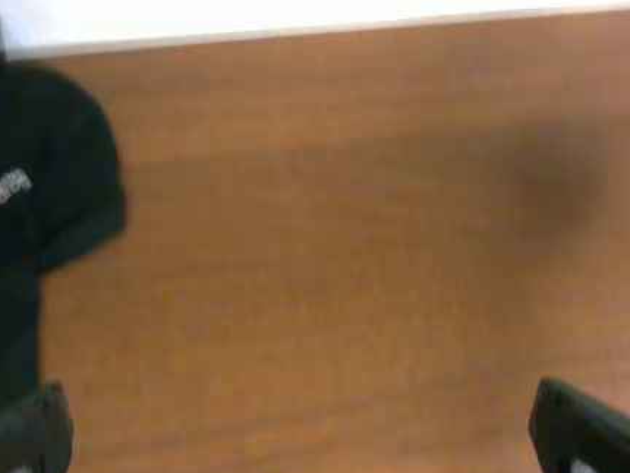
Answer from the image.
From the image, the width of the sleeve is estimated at 2.7 in.
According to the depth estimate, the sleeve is 16.0 in from the camera.
